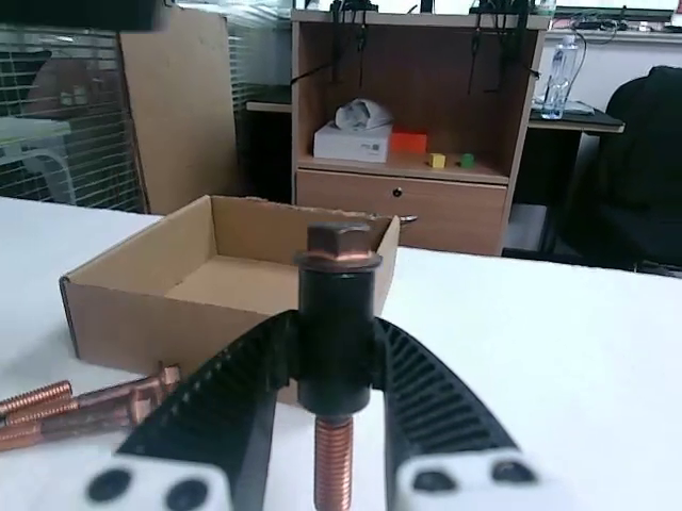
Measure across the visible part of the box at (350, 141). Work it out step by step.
Physical span ≈ 19.5 cm
Edge pixels: (315, 140), (388, 144)
Span in pixels = √((388 - 315)² + (144 - 140)²) = 73 px
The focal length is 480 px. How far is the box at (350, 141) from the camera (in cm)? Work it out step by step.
Depth = focal length · physical span / span in pixels = 480 · 19.5 / 73 = 128.2 cm
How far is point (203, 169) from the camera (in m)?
1.446
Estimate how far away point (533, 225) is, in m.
2.183
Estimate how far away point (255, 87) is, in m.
1.846
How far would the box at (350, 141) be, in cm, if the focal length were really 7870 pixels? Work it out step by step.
Depth = focal length · physical span / span in pixels = 7870 · 19.5 / 73 = 2102.3 cm
